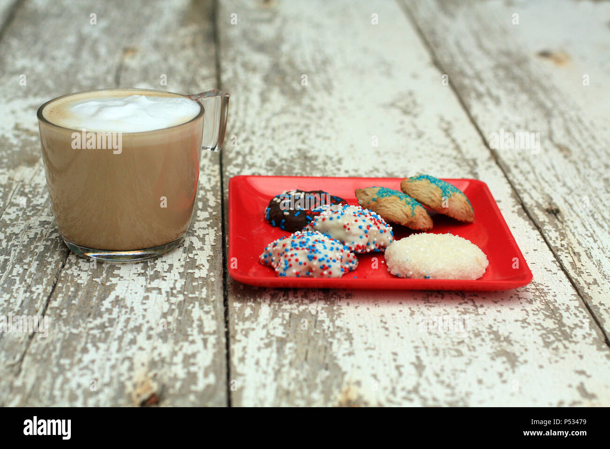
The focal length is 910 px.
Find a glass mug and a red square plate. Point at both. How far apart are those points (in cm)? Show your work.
Glass mug: pixel (128, 180), depth ≈ 44.2 cm
Red square plate: pixel (367, 268), depth ≈ 47.0 cm
Gap across the image ≈ 12.6 cm
Depth gap = 47.0 − 44.2 = 2.8 cm
Straight-line distance = √(gap across the image² + depth gap²) = √(12.6² + 2.8²) = 12.9 cm
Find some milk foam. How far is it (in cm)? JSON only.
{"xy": [123, 113], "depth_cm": 44.3}
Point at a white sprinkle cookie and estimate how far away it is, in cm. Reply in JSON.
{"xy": [435, 258], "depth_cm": 45.5}
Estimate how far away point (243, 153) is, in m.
0.637
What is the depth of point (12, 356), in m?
0.405
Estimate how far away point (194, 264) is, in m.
0.475
